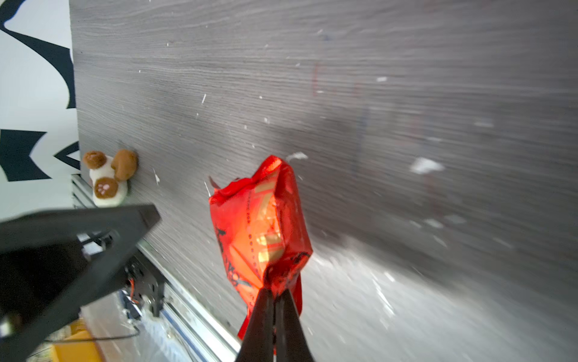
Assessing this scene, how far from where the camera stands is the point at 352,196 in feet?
0.42

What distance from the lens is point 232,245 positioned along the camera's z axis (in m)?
0.10

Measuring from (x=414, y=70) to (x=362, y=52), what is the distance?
0.097 feet

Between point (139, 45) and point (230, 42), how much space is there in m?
0.16

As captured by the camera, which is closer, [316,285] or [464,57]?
[464,57]

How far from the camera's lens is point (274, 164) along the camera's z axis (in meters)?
0.10

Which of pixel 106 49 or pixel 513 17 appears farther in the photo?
pixel 106 49

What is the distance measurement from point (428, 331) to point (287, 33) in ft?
0.62

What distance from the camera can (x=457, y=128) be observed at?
0.10 metres

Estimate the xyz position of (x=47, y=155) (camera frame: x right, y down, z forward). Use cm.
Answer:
(-51.1, -5.3, 44.1)

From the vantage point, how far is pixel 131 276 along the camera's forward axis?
0.32 meters

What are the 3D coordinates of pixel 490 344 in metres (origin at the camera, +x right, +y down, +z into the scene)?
(0.103, 0.074, 0.099)

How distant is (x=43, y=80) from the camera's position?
40.7cm

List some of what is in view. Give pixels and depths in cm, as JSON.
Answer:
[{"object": "tea bag", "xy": [262, 231], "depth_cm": 8.5}]

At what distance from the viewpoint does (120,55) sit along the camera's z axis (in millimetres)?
277

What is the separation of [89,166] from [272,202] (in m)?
0.33

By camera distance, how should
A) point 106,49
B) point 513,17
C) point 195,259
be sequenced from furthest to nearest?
1. point 106,49
2. point 195,259
3. point 513,17

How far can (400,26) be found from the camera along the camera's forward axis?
10.3 centimetres
